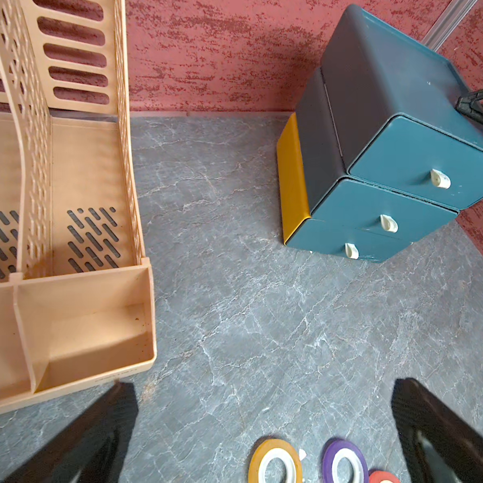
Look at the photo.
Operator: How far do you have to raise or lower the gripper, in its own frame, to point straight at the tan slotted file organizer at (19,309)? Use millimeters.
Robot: down by 31
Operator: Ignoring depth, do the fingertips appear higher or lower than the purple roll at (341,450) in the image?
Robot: higher
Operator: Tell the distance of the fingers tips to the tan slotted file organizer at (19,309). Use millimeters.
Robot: 182
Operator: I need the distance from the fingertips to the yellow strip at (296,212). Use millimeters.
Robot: 296
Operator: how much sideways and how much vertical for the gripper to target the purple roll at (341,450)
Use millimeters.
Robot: right by 84; down by 236
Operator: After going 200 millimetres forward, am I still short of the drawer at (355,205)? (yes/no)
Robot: yes
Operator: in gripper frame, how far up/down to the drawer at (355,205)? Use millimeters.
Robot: down by 27
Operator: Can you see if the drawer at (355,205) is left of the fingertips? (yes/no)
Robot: no
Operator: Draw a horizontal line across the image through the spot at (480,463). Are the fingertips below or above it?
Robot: above
